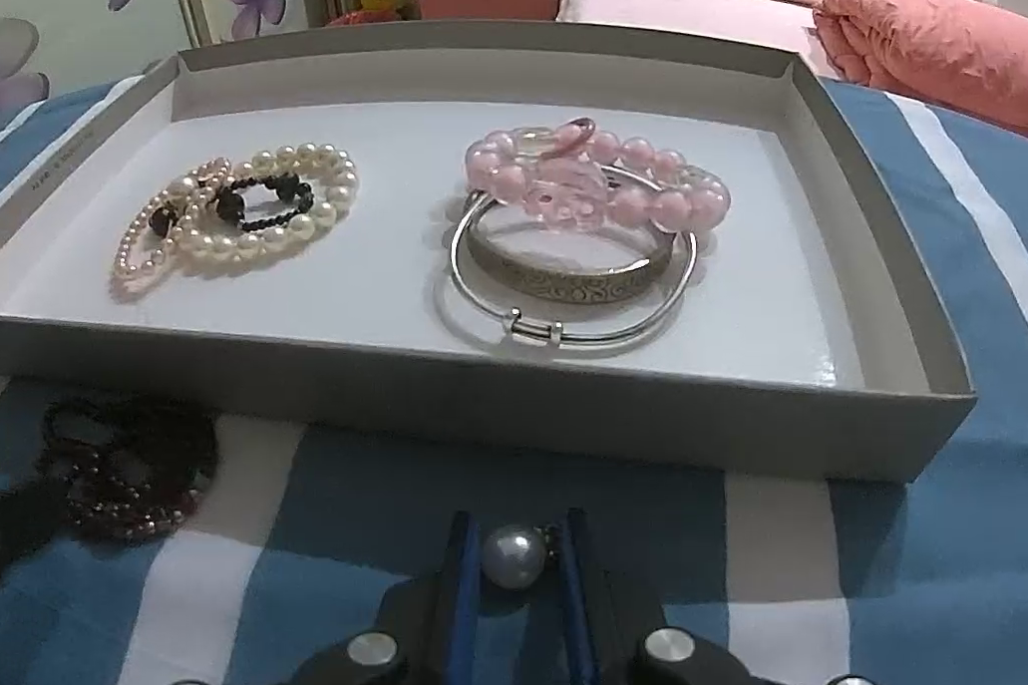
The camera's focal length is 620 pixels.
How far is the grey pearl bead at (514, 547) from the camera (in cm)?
12.2
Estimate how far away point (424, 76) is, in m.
0.261
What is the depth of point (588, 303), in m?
0.169
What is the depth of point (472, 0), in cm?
159.7
